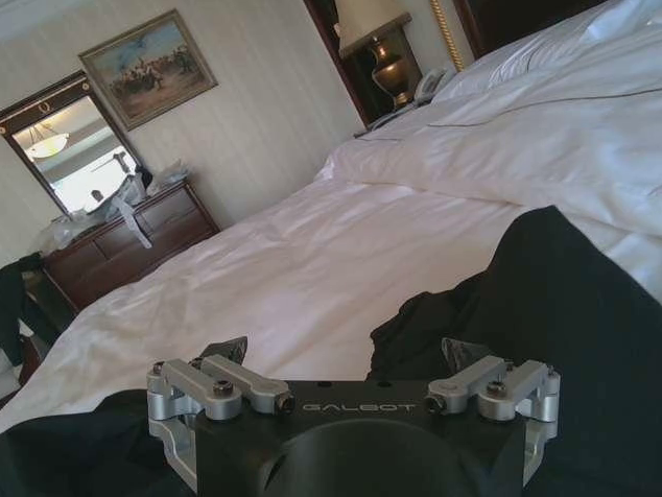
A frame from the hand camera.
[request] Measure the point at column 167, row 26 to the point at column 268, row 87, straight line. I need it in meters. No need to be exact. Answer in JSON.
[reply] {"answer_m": 0.9}
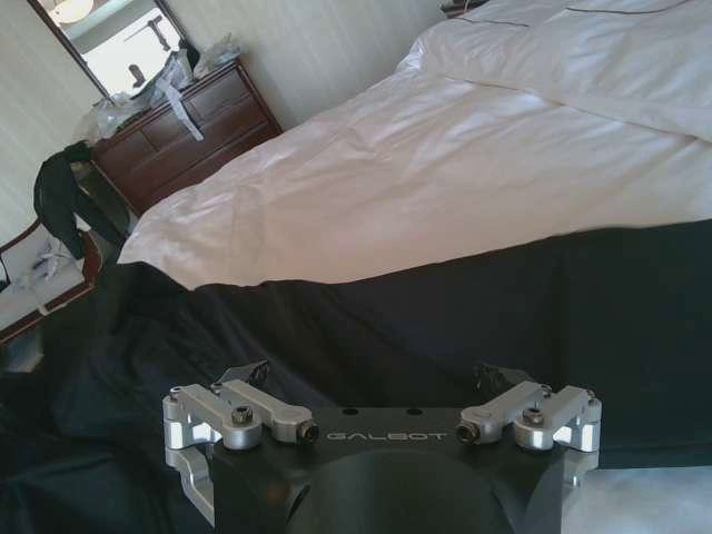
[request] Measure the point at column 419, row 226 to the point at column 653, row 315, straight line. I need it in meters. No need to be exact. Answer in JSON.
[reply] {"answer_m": 0.3}
